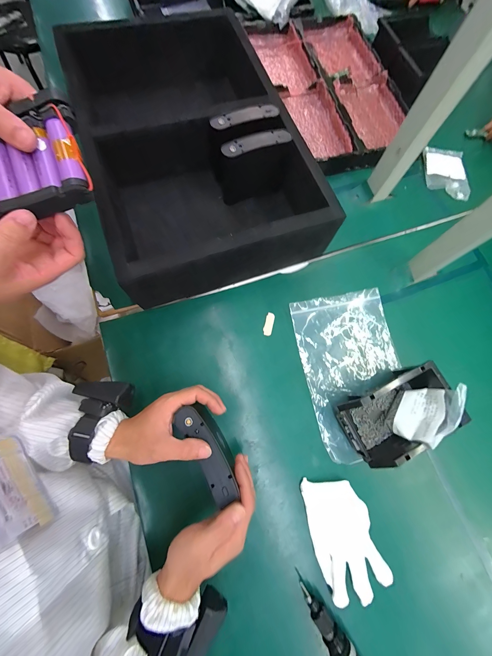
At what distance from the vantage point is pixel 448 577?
1.228 ft

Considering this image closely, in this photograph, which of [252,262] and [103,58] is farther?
[103,58]

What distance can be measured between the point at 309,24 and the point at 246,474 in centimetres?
106.8

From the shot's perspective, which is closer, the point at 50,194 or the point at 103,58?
the point at 50,194

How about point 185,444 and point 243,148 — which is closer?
point 185,444

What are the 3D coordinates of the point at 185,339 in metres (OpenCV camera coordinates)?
(-0.109, 0.021, 0.449)

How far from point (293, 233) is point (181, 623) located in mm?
486

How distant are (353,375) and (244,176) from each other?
41.6 cm

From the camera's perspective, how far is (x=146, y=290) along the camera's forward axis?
15.11 inches

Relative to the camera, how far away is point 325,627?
0.325 metres

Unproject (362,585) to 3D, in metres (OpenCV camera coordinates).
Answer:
(0.165, 0.365, 0.351)

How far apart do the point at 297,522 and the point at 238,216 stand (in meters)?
0.532

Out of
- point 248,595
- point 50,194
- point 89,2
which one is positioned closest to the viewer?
point 50,194

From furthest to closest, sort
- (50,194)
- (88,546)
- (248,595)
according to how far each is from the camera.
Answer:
(248,595)
(88,546)
(50,194)

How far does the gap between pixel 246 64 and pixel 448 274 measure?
0.660 m

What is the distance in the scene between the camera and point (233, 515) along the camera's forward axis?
0.266m

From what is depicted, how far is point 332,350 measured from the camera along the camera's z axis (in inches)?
17.59

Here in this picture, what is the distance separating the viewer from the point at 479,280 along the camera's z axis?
510 mm

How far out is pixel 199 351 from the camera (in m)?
0.448

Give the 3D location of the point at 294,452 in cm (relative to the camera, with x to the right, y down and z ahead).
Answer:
(7.9, 20.3, 40.2)

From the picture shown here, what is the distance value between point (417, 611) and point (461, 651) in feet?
0.196

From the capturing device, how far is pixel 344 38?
0.672 m

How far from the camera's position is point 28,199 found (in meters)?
0.233
